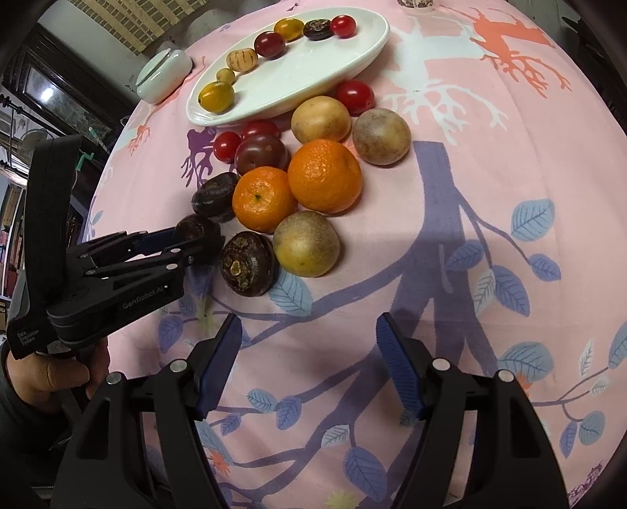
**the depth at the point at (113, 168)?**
Looks like 36.1 cm.

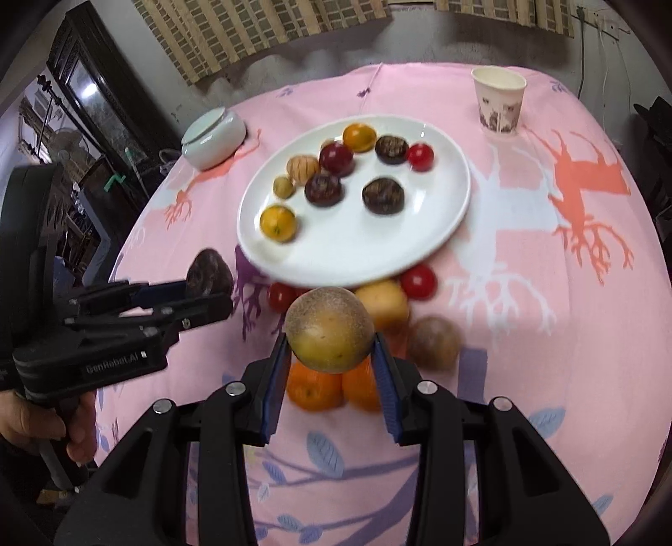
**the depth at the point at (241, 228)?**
Looks like 26.8 cm.

